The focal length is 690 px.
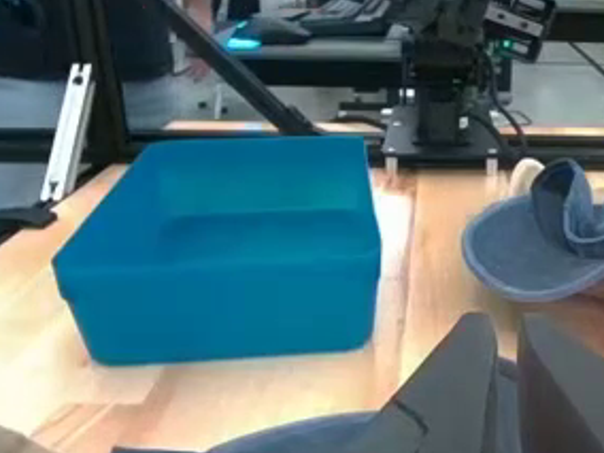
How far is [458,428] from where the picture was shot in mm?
66

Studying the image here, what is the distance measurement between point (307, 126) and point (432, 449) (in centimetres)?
71.9

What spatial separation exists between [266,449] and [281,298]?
0.485 ft

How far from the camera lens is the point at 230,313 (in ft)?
1.37

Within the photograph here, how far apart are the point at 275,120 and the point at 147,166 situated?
0.628ft

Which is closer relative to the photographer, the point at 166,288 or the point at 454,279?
the point at 166,288

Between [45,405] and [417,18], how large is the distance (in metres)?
0.37

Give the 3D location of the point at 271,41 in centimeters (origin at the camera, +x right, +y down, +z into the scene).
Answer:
(-4.4, -29.6, 113.8)

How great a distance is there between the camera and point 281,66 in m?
1.11

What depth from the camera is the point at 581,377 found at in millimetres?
76

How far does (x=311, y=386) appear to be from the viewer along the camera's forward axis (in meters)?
0.40

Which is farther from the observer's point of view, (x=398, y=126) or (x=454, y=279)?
(x=398, y=126)

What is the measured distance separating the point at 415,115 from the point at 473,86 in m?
0.09

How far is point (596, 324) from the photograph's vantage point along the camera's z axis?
0.43 m

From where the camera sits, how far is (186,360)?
43.5 centimetres

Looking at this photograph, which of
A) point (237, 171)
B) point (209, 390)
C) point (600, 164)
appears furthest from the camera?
point (600, 164)

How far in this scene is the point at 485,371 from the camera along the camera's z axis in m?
0.08

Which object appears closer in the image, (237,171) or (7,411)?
(7,411)

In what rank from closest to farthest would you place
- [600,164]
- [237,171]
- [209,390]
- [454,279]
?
1. [209,390]
2. [454,279]
3. [237,171]
4. [600,164]

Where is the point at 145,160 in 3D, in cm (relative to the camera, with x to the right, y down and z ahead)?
(-12.5, -5.5, 61.2)

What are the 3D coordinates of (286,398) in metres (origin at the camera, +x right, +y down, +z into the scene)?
(-0.007, 0.096, 0.395)

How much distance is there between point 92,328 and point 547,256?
0.941 feet

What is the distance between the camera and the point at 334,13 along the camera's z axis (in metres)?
1.25
